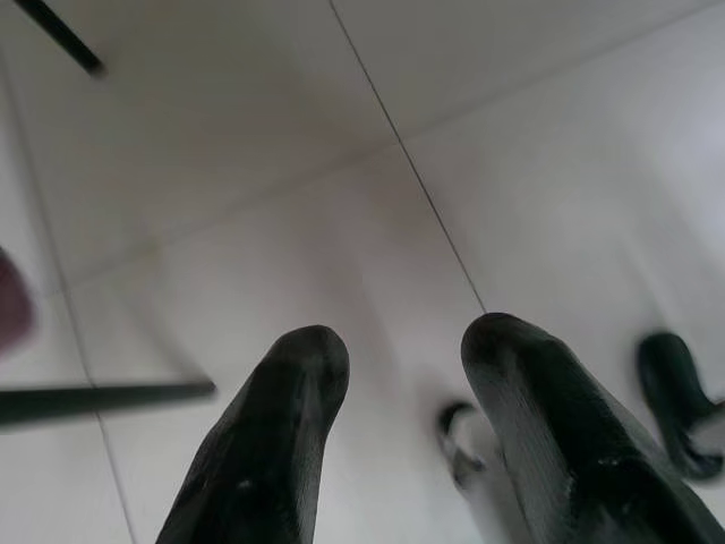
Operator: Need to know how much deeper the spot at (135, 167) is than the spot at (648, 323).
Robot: 23.3 cm.
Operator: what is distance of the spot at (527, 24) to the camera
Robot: 85.4 cm.
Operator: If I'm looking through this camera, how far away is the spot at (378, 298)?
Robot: 67.4 cm.
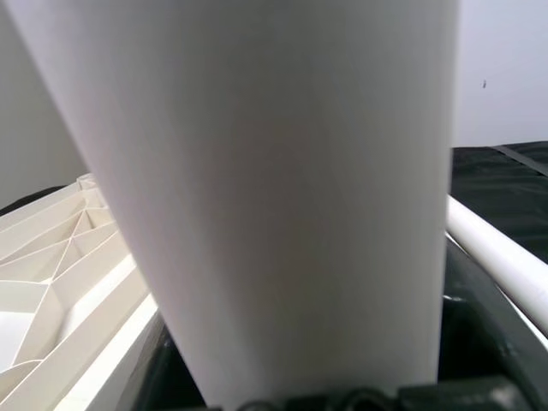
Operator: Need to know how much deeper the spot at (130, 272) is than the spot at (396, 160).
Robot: 29.5 cm.
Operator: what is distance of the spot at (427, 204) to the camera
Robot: 5.7 cm.
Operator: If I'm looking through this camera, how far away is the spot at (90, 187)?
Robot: 56.1 cm.
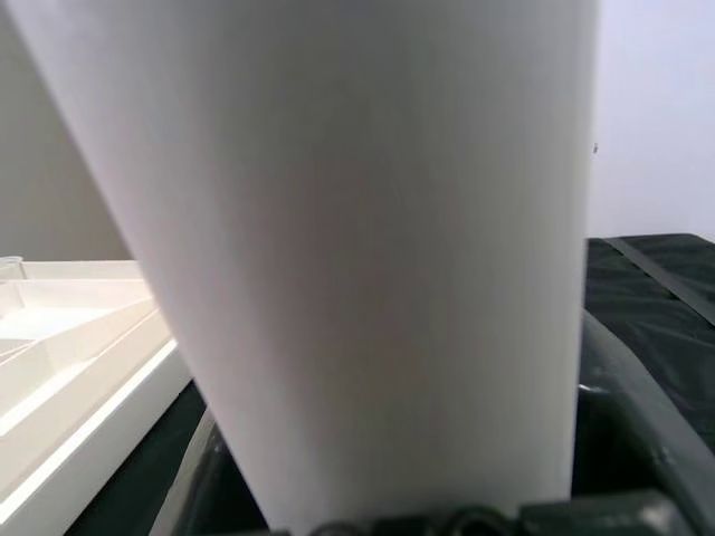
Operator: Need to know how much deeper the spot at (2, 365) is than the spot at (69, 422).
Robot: 4.8 cm.
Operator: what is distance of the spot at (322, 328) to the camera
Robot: 5.4 cm.
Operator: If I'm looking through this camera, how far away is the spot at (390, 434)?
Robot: 6.1 cm.
